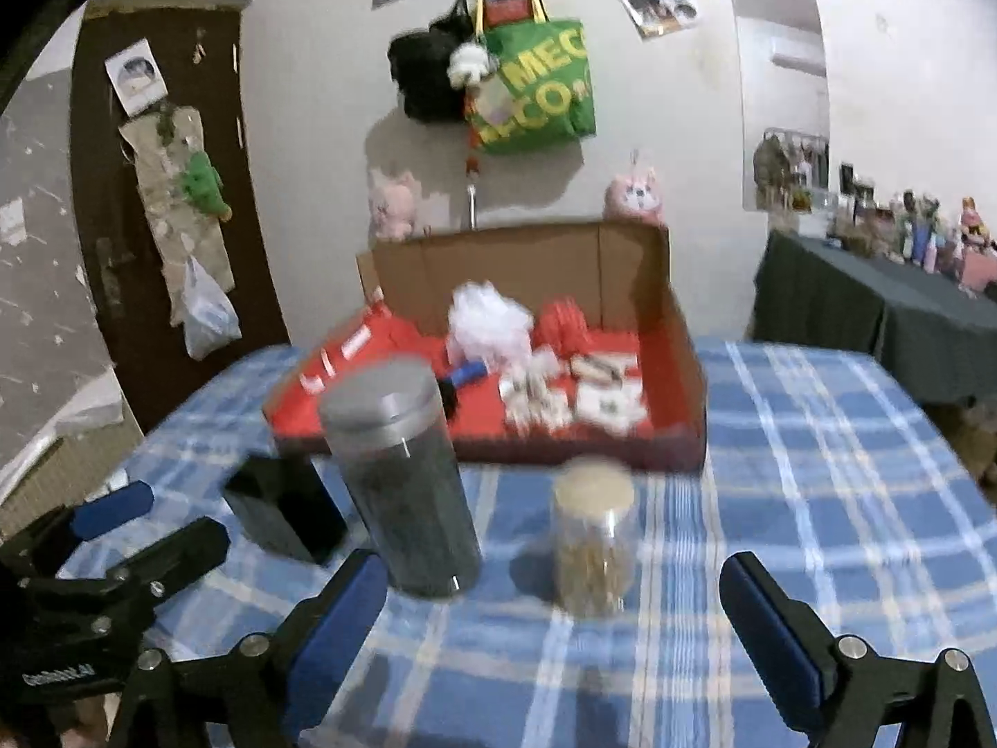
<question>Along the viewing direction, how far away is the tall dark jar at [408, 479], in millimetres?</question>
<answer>180 mm</answer>
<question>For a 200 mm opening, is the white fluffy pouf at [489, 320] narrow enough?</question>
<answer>Yes</answer>
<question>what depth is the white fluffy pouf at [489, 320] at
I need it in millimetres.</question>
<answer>429 mm</answer>
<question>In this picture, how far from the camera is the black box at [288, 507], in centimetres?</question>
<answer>21.8 cm</answer>
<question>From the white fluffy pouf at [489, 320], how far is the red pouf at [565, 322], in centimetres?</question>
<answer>7.9 cm</answer>
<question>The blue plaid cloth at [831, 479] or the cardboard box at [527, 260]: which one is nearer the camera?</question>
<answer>The blue plaid cloth</answer>
